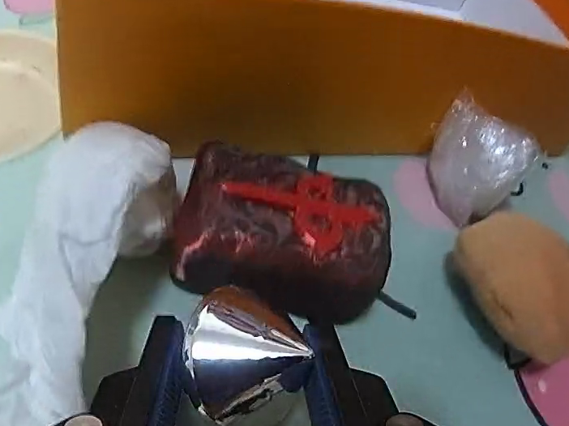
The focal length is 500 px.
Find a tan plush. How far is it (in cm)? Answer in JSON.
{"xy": [526, 281], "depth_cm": 13.6}
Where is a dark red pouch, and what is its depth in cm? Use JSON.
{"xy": [283, 224], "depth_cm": 12.4}
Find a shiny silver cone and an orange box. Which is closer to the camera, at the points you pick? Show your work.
Shiny silver cone: pixel (234, 382), depth ~ 10.0 cm
Orange box: pixel (307, 70), depth ~ 14.2 cm
Comparison: 10.0 < 14.2
Closer: shiny silver cone
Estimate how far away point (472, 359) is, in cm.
14.4
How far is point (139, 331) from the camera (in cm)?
13.1
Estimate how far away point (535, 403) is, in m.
0.138
